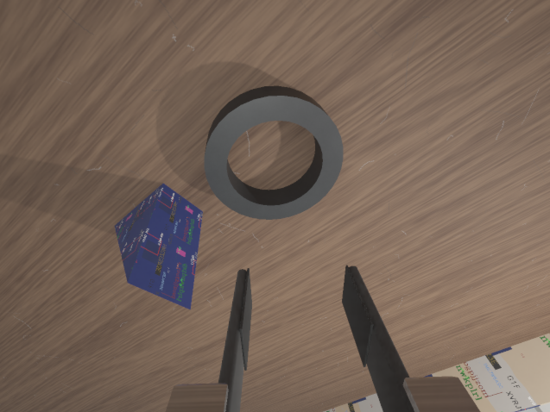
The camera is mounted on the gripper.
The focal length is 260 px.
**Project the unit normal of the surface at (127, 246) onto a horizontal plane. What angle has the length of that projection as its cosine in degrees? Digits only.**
0

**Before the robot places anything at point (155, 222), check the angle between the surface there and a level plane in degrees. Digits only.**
90

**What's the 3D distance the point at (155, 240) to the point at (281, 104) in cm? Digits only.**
12.8

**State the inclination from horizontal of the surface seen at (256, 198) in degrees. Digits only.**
89

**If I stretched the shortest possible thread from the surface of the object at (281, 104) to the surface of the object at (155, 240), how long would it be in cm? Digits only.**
3.5

